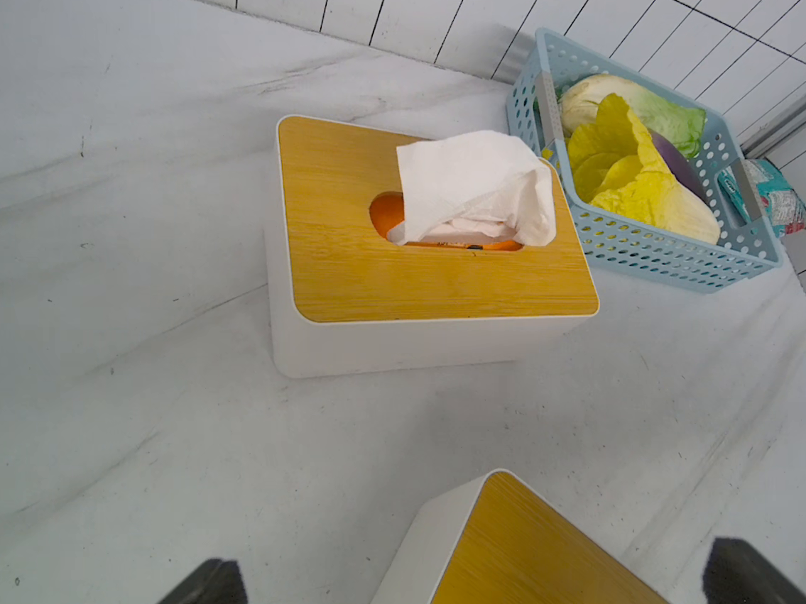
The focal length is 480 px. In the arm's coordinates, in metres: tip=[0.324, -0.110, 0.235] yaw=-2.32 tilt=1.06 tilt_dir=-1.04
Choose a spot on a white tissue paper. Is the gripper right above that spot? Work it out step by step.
White tissue paper: at (474, 179)
Where the gripper would land: (267, 586)
Gap right in the picture ~ 0.052 m
Gap up in the picture ~ 0.179 m
Picture right, in the arm's axes = (cos(yaw), sin(yaw)) = (cos(-2.32), sin(-2.32)) = (-0.681, -0.732)
Picture up, in the arm's axes = (-sin(yaw), cos(yaw)) = (0.732, -0.681)
Move = gap right * picture right + gap up * picture up = 0.052 * (-0.681, -0.732) + 0.179 * (0.732, -0.681) = (0.096, -0.160) m
Goal = tip + move = (0.324, -0.110) + (0.096, -0.160) = (0.420, -0.270) m
Length of the move = sqrt(0.096**2 + (-0.160)**2) = 0.187 m
Lined up (within 0.02 m)? 0.187 >= 0.02, so no
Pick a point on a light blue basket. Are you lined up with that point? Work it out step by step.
Light blue basket: at (630, 246)
Where the gripper would land: (267, 586)
Gap right in the picture ~ 0.274 m
Gap up in the picture ~ 0.265 m
Picture right, in the arm's axes = (cos(yaw), sin(yaw)) = (cos(-2.32), sin(-2.32)) = (-0.681, -0.732)
Picture up, in the arm's axes = (-sin(yaw), cos(yaw)) = (0.732, -0.681)
Move = gap right * picture right + gap up * picture up = 0.274 * (-0.681, -0.732) + 0.265 * (0.732, -0.681) = (0.007, -0.381) m
Goal = tip + move = (0.324, -0.110) + (0.007, -0.381) = (0.331, -0.491) m
Length of the move = sqrt(0.007**2 + (-0.381)**2) = 0.381 m
Lined up (within 0.02 m)? 0.381 >= 0.02, so no
